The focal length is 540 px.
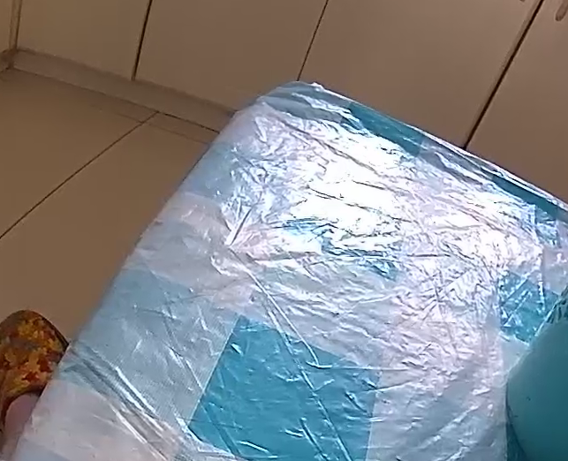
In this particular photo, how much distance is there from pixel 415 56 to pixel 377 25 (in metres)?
0.098

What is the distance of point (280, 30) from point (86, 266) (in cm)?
60.4

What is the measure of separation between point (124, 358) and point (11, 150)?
994 millimetres

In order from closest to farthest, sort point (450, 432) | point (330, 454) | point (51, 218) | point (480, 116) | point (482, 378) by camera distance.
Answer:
point (330, 454) < point (450, 432) < point (482, 378) < point (51, 218) < point (480, 116)

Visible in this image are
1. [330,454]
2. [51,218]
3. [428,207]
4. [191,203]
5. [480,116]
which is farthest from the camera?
[480,116]

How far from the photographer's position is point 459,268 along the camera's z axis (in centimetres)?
26.5

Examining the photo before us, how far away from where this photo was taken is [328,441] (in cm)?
16.2

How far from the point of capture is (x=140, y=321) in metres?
0.180

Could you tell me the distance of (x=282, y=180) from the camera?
0.277m

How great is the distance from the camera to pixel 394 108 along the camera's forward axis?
3.568ft

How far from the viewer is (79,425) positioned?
0.141 m

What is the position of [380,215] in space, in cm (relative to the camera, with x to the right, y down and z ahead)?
(5.0, -0.9, 28.0)

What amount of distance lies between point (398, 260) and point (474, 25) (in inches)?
34.01

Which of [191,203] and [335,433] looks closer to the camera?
[335,433]

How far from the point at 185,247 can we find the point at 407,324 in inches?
3.81

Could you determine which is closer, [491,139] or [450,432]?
[450,432]

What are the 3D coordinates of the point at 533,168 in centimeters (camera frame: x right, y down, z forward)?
(51.4, -14.6, 105.0)

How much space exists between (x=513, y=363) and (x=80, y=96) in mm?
1229

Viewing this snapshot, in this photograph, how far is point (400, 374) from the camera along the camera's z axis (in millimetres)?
196

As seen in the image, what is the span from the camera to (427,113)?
1.069 m

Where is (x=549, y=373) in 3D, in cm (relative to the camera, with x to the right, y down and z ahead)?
(9.6, 5.0, 17.6)

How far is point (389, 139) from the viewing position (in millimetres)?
354

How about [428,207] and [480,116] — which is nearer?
[428,207]
